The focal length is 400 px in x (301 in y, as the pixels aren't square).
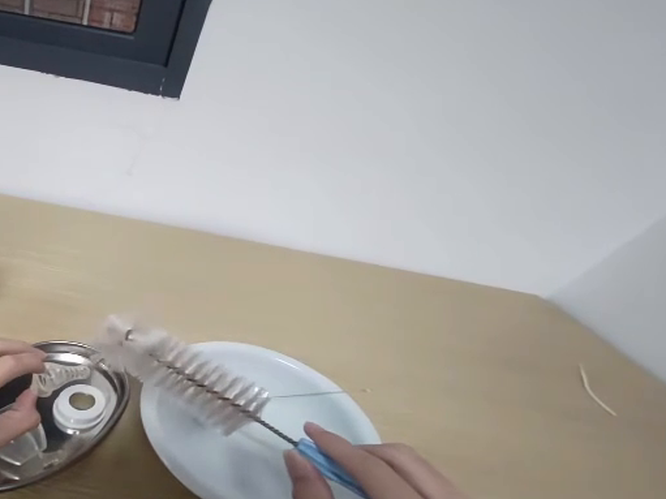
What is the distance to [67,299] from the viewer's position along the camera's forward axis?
0.426m

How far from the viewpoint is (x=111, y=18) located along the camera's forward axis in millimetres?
1146

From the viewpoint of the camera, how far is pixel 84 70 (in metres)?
0.572

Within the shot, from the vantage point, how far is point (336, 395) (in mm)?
406

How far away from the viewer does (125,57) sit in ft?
1.930

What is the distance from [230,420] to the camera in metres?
0.246

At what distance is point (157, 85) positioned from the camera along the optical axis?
62.2cm
